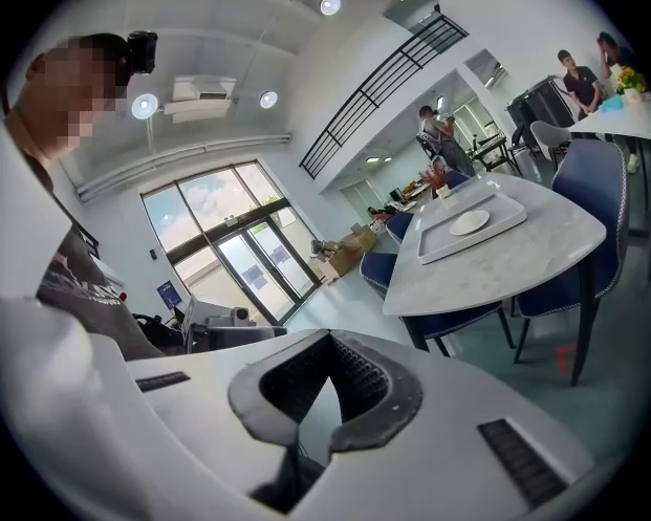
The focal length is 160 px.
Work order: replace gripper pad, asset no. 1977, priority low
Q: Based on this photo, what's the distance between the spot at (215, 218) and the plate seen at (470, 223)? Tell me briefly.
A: I'd say 4.26 m.
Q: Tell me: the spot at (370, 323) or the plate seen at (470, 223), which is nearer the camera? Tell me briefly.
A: The plate seen at (470, 223), by the look of it.
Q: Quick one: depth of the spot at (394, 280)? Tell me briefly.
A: Around 0.58 m.
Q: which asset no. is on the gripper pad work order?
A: The asset number is 1977.
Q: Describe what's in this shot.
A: A tilted fisheye view from a gripper shows a bright, high-ceilinged room with a marble-look table and blue chairs, a tray and plate on the table, glass doors, cardboard boxes and several people around.
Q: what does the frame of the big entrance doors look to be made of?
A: It looks like dark painted metal around glass panes.
